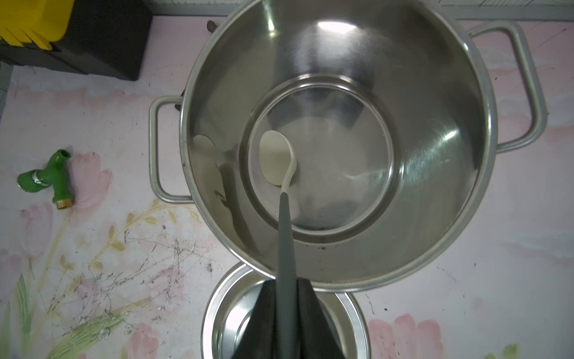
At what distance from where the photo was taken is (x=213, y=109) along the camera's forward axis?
0.229 metres

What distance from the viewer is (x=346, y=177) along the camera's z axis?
32.6 centimetres

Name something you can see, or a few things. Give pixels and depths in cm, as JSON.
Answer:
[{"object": "spoon", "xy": [285, 217], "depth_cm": 13.5}, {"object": "green tap fitting", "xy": [50, 177], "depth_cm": 37.6}, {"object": "stockpot", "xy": [434, 155], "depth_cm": 22.1}, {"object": "flowered worktop", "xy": [124, 249], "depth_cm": 36.9}]

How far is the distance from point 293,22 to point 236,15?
6.7cm

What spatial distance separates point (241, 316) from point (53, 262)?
0.385 metres

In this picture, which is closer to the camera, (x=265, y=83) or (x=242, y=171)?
(x=265, y=83)

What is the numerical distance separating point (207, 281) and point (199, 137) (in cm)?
25.1

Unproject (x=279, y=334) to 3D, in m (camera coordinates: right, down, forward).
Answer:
(-0.002, 0.049, 0.066)

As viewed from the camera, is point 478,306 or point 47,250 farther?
point 47,250

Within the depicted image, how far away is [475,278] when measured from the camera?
0.292 metres

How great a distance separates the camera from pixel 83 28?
28.7 cm

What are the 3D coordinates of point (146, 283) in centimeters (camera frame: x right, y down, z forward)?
(-24.5, 17.9, 35.7)

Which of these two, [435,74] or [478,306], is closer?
[435,74]

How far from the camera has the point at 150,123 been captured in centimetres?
18.3

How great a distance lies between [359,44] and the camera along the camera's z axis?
9.73 inches

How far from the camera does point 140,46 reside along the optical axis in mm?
387

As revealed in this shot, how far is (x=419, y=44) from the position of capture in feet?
0.645

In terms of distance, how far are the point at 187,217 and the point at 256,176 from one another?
14.4 centimetres
